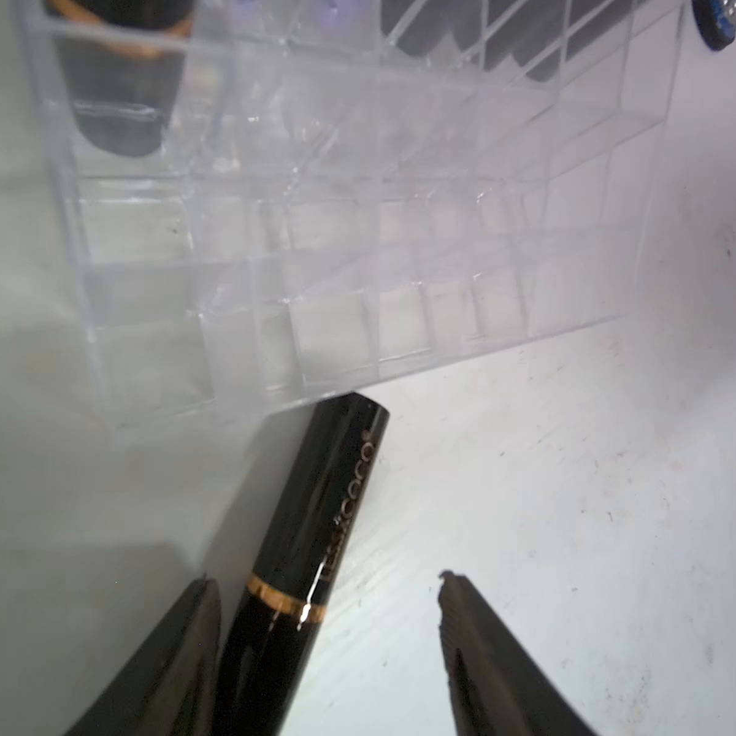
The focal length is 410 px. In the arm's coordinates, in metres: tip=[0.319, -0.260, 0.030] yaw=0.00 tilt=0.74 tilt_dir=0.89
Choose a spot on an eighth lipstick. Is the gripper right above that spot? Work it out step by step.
Eighth lipstick: pixel (311, 541)
Going straight down, the gripper lands at: (324, 588)
Error right in the picture ≈ -0.003 m
Error up in the picture ≈ 0.010 m
Picture right, in the arm's axes = (cos(yaw), sin(yaw)) = (cos(0.00), sin(0.00)) = (1.000, 0.000)
Picture up, in the arm's axes = (-sin(yaw), cos(yaw)) = (0.000, 1.000)
Move = error right * picture right + error up * picture up = -0.003 * (1.000, 0.000) + 0.010 * (0.000, 1.000) = (-0.003, 0.010) m
Goal = tip + move = (0.319, -0.260) + (-0.003, 0.010) = (0.316, -0.250) m
Distance to move = sqrt((-0.003)^2 + 0.010^2) = 0.010 m
Lined up (within 0.02 m)? 0.010 < 0.02, so yes
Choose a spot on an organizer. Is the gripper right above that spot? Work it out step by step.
Organizer: pixel (388, 319)
Going straight down, the gripper lands at: (324, 588)
Error right in the picture ≈ 0.028 m
Error up in the picture ≈ 0.065 m
Picture right, in the arm's axes = (cos(yaw), sin(yaw)) = (cos(0.00), sin(0.00)) = (1.000, 0.000)
Picture up, in the arm's axes = (-sin(yaw), cos(yaw)) = (0.000, 1.000)
Move = error right * picture right + error up * picture up = 0.028 * (1.000, 0.000) + 0.065 * (0.000, 1.000) = (0.028, 0.065) m
Goal = tip + move = (0.319, -0.260) + (0.028, 0.065) = (0.347, -0.195) m
Distance to move = sqrt(0.028^2 + 0.065^2) = 0.071 m
Lined up (within 0.02 m)? 0.071 >= 0.02, so no
